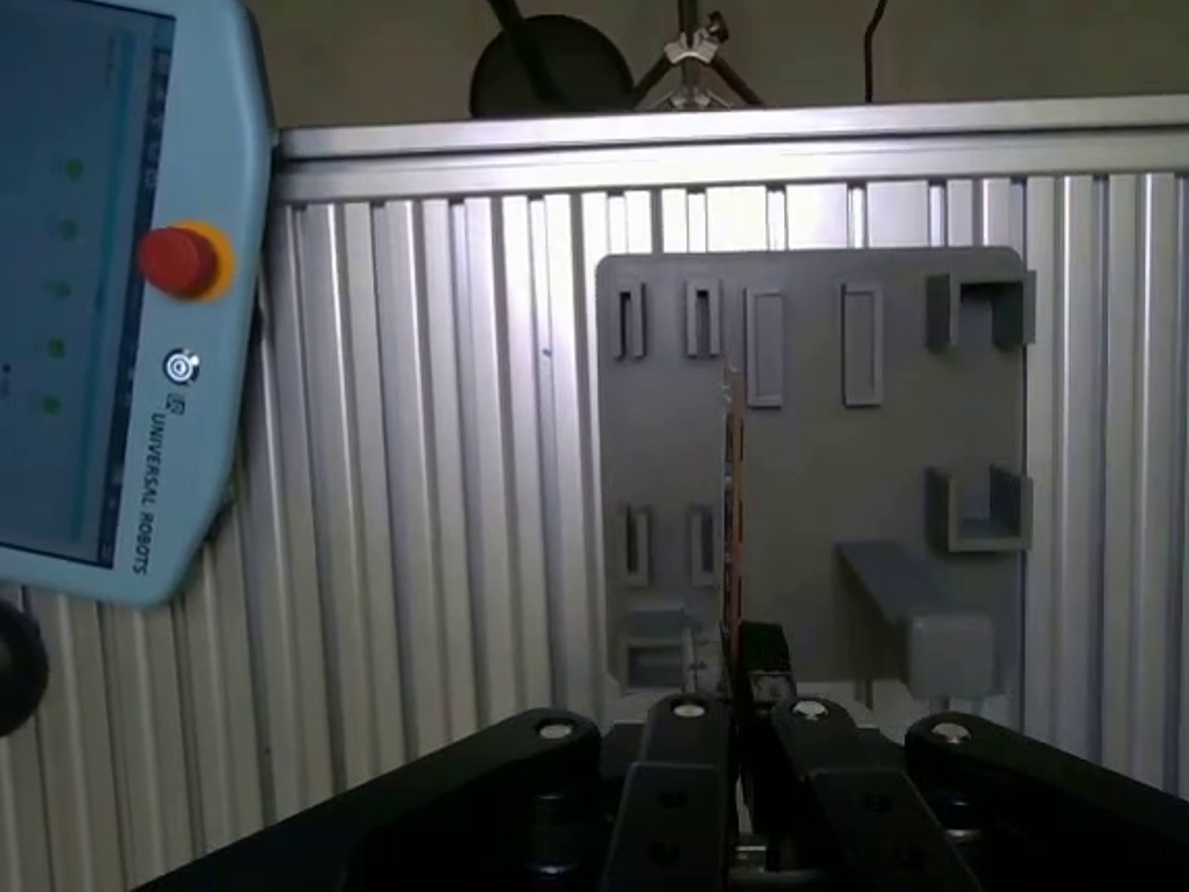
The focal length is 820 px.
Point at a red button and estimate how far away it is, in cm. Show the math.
Location: (177, 258)
Edges: (178, 227), (178, 297)
Span in the image = 297 - 227 = 70 px
Physical span ~ 3.0 cm
Depth = focal length * physical span / span in the image = 820 * 3.0 / 70 = 35.1 cm
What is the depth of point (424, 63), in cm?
126.3
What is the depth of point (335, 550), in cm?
42.2
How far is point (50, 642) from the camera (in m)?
0.433
